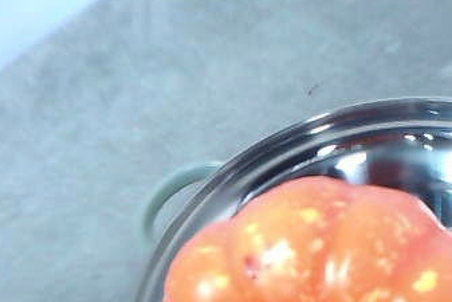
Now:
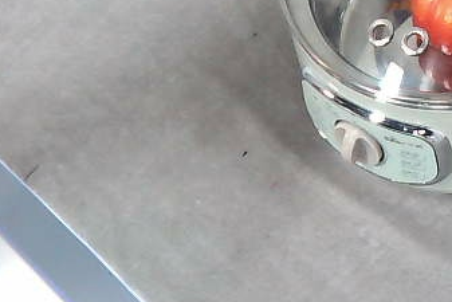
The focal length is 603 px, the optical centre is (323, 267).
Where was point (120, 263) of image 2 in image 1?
out of view
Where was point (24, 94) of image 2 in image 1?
out of view
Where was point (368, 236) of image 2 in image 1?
out of view
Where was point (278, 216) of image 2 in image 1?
out of view
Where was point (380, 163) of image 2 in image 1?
out of view
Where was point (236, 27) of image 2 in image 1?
out of view
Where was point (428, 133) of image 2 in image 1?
out of view
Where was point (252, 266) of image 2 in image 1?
out of view
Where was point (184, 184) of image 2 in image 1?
out of view
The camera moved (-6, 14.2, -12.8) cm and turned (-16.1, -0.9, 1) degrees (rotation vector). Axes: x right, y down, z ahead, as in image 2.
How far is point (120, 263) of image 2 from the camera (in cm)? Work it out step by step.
Match in image 1: out of view, so can't triangulate
Estimated depth ≈ 52.1 cm
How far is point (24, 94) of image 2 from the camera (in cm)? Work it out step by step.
Match in image 1: out of view, so can't triangulate
Estimated depth ≈ 60.4 cm
